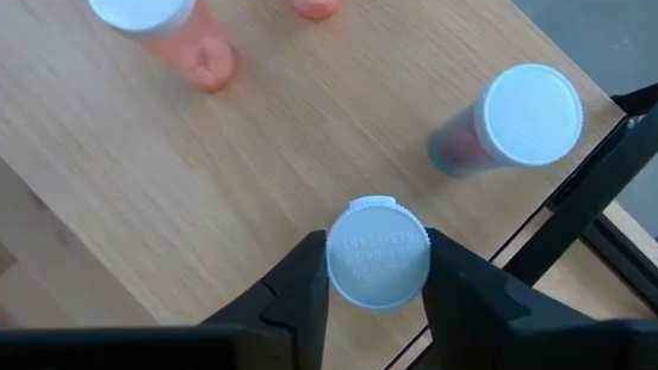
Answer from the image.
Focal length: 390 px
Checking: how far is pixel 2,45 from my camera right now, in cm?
15.8
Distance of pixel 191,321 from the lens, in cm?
15.3
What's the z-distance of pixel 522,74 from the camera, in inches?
3.8
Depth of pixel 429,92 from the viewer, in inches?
6.3
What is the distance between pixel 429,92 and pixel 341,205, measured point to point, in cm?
6.0
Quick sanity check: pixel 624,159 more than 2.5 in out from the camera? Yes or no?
Yes.
